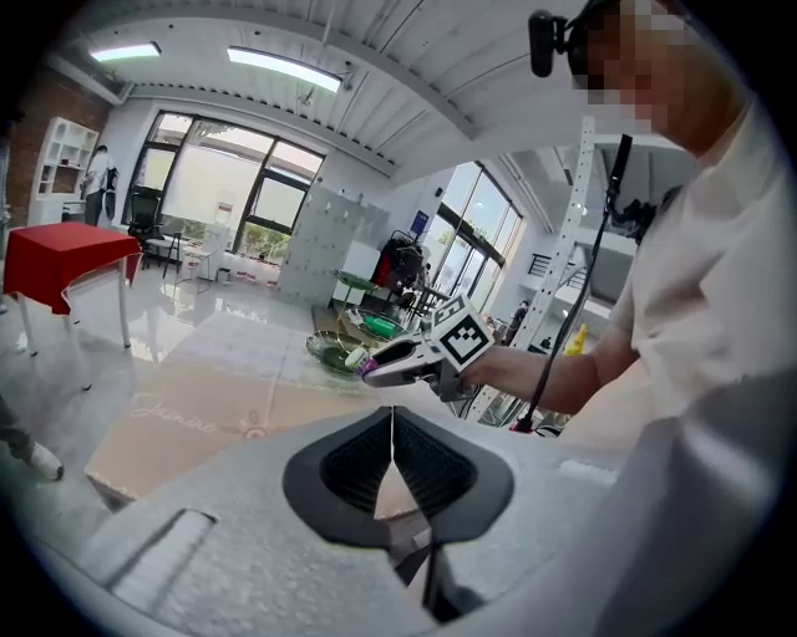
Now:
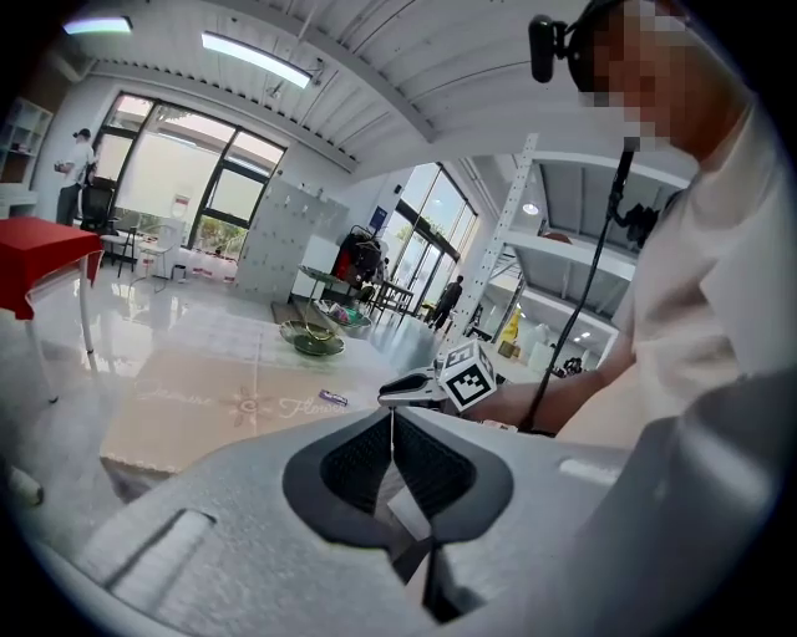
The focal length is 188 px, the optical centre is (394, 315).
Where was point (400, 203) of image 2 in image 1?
[441, 206]
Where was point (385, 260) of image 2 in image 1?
[427, 266]
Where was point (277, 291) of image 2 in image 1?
[317, 296]
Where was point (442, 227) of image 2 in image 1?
[486, 230]
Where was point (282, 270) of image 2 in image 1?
[323, 275]
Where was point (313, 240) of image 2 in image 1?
[354, 246]
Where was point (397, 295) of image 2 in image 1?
[439, 302]
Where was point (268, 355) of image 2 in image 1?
[290, 371]
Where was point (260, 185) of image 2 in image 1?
[302, 193]
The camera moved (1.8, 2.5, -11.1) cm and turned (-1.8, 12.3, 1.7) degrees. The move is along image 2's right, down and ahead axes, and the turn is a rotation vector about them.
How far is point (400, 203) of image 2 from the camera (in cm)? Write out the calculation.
Match in image 1: (441, 206)
Lens distortion: too large to triangulate
Depth ≈ 404.6 cm
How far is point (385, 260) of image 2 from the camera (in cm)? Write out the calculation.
Match in image 1: (427, 266)
Lens distortion: small
With the camera's turn undone = (427, 266) rotated by (1.8, -12.3, -1.7) degrees = (385, 260)
Parallax in x = 385 − 385 = 0 px, too small to triangulate
Depth ≈ 411.1 cm
